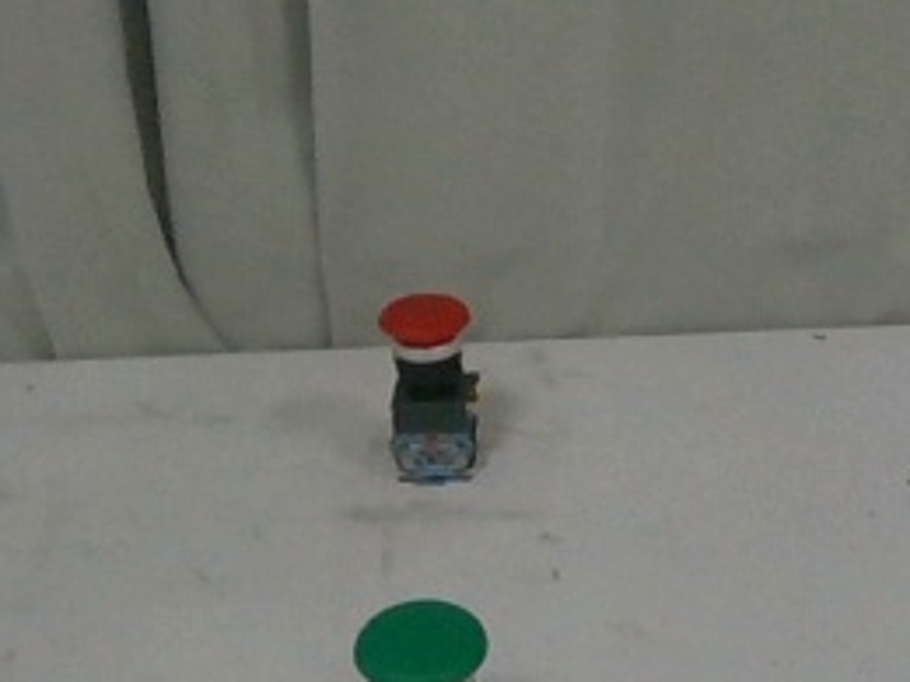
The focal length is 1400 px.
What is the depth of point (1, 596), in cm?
54.9
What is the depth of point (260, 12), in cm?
60.5
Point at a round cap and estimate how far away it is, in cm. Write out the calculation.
Position in the image: (421, 320)
Edges: (379, 321), (470, 321)
Apparent size = 470 − 379 = 91 px
True size ≈ 3.8 cm
Distance = focal length × true size / apparent size = 1400 × 3.8 / 91 = 58.5 cm
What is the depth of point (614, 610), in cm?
53.1
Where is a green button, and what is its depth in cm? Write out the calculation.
Position in the image: (421, 652)
Edges: (355, 648), (484, 648)
Apparent size = 484 − 355 = 129 px
True size ≈ 3.7 cm
Distance = focal length × true size / apparent size = 1400 × 3.7 / 129 = 40.2 cm
